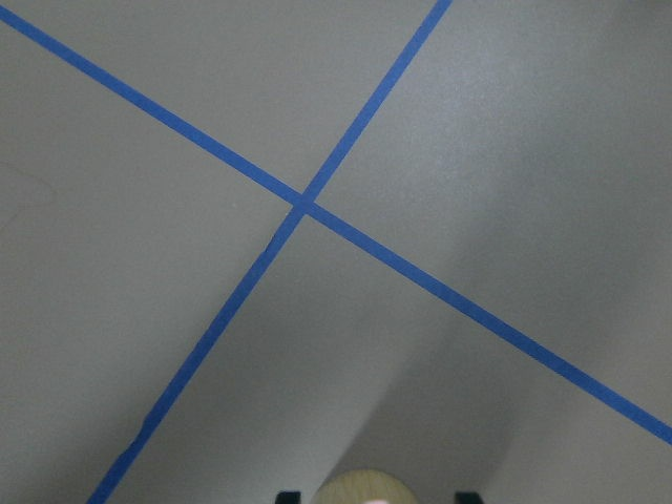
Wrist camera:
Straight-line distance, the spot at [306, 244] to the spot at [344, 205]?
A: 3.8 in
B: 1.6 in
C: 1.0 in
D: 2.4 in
B
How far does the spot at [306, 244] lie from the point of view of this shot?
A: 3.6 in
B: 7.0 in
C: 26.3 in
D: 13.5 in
D
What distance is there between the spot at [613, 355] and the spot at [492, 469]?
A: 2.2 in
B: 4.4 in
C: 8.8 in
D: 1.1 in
B
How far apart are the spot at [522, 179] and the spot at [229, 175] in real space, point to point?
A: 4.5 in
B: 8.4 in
B
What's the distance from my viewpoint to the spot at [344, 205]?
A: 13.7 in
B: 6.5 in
A
